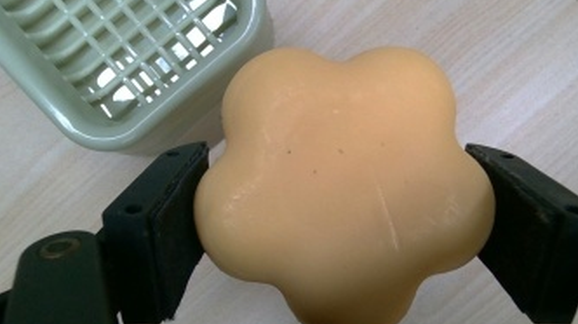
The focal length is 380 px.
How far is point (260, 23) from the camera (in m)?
0.130
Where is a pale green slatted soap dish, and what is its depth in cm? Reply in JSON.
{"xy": [122, 37], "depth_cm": 15.1}
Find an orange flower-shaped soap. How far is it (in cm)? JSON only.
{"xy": [343, 206], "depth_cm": 6.8}
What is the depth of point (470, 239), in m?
0.073
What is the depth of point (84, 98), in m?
0.145
